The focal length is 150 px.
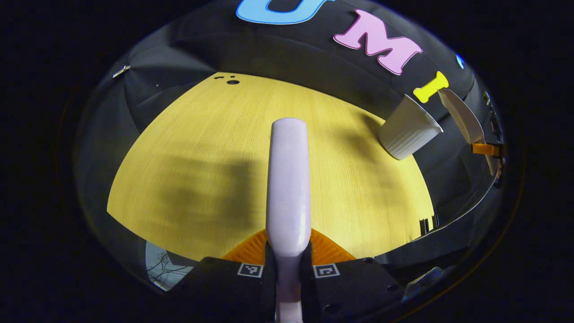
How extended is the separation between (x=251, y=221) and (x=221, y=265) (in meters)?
0.15

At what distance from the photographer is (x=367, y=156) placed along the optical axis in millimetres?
394

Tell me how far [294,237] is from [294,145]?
0.09 m

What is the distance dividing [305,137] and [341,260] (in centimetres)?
12.7

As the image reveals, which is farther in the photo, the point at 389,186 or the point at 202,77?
the point at 202,77

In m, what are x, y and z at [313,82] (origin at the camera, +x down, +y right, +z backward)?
(-0.426, 0.124, -0.556)

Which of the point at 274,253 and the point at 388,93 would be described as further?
the point at 388,93

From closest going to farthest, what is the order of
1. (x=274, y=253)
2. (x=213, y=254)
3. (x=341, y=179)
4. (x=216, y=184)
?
(x=274, y=253) → (x=213, y=254) → (x=216, y=184) → (x=341, y=179)

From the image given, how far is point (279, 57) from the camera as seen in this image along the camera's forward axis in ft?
1.48

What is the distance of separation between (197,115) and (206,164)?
0.591 feet

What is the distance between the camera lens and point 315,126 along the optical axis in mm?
405

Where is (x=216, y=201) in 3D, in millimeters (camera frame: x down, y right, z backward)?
(69, -114, -207)

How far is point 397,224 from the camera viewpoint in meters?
0.27

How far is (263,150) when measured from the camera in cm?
29.6

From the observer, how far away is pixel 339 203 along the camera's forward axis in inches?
10.59

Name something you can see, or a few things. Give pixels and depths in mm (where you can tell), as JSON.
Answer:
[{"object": "yellow desktop", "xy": [193, 157], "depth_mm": 238}, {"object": "bin", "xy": [409, 130]}, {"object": "dustpan", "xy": [462, 115]}, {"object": "white broom", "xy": [289, 179], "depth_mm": 117}]

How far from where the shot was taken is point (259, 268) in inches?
2.51

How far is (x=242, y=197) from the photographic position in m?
0.23
